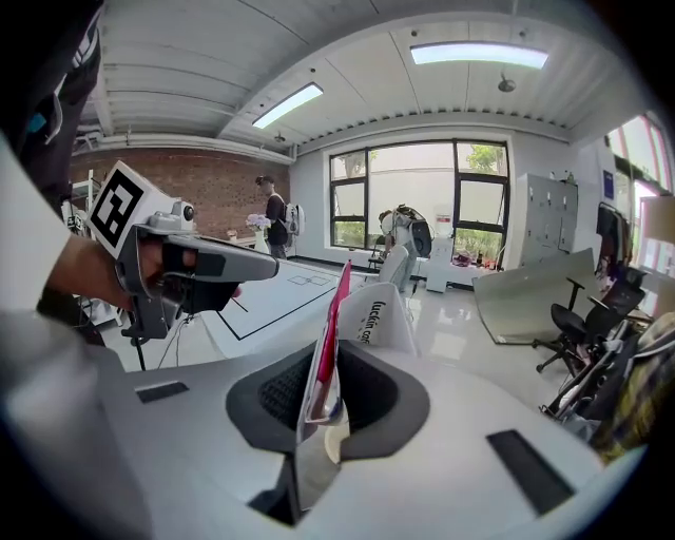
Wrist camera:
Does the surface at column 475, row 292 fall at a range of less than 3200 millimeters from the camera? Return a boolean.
true
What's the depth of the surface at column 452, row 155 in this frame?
Looks like 206.7 centimeters.
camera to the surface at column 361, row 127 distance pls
Depth: 243.3 centimeters.
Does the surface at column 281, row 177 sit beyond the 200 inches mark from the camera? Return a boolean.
false
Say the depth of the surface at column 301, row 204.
382.7 centimeters from the camera.
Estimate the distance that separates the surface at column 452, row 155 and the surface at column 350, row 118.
Looks like 191.1 centimeters.
